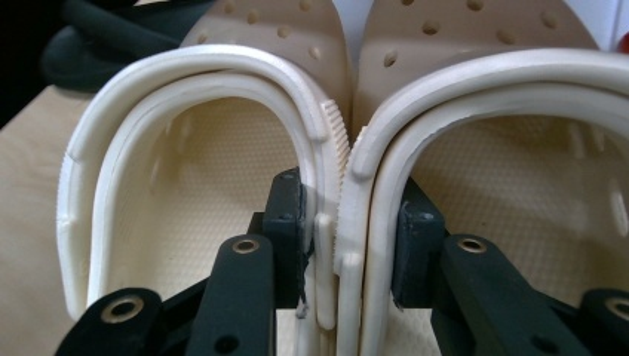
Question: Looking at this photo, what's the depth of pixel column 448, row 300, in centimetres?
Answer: 7.1 cm

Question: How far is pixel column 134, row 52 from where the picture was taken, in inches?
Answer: 11.8 in

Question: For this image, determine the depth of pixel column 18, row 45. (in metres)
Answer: 0.369 m

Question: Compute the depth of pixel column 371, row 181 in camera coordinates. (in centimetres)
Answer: 8.2 cm

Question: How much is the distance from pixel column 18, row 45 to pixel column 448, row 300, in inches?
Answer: 20.0 in

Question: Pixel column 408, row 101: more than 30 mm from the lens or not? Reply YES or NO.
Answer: YES

